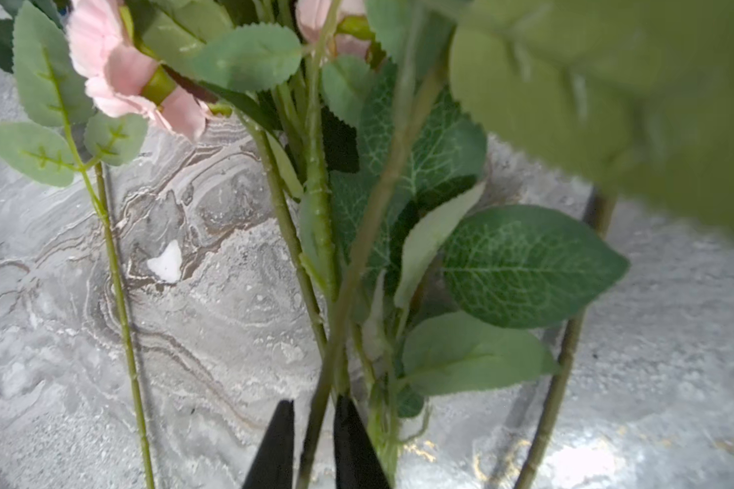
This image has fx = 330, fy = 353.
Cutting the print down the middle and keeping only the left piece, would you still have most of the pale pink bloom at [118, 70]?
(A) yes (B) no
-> (A)
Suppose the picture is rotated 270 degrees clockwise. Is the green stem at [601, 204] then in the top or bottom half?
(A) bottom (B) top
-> (B)
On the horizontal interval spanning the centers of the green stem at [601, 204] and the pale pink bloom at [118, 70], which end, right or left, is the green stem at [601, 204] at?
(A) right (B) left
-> (A)
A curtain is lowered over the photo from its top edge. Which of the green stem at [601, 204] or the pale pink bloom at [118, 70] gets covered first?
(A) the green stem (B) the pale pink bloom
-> (B)
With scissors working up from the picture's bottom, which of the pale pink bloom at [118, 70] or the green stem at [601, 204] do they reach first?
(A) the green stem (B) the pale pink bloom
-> (A)
